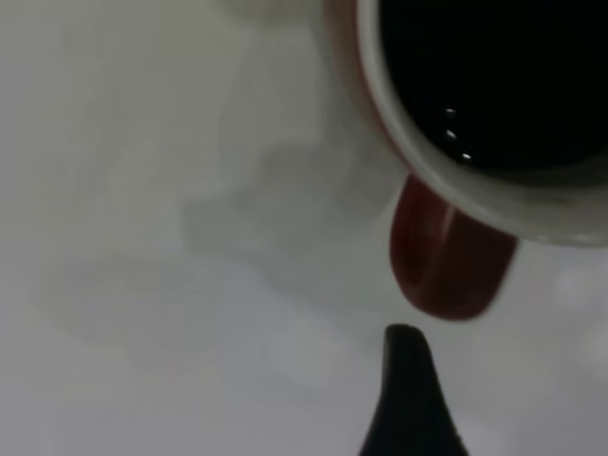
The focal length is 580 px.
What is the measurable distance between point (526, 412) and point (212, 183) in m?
0.169

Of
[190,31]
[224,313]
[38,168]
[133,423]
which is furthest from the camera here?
[133,423]

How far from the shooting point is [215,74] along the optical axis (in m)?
0.209

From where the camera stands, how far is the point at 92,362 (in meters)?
0.265

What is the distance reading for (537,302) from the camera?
23.7cm

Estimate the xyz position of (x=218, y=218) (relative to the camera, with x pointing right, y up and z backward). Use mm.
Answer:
(-37, 7, -231)

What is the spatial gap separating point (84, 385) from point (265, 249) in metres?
0.113

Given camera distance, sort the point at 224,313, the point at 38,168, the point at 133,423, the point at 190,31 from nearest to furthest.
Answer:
the point at 190,31 → the point at 38,168 → the point at 224,313 → the point at 133,423

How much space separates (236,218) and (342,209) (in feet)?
0.139

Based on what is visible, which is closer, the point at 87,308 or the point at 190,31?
the point at 190,31

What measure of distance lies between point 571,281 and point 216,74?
15.8cm

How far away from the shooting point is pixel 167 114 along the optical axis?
216mm

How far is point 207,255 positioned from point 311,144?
0.208 ft

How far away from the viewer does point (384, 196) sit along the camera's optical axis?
22.3cm

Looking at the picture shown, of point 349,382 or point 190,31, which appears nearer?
point 190,31

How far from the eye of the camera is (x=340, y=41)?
0.198 meters

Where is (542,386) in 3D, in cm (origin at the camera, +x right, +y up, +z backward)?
(10.0, -6.5, -25.3)

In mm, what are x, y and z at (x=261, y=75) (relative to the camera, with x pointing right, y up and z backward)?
(-17, 57, -208)

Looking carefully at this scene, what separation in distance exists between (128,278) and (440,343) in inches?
5.29

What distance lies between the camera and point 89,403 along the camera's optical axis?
0.901 ft

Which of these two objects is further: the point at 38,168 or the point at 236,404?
the point at 236,404

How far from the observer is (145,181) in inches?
8.95

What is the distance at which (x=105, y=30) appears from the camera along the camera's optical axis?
20.6 cm
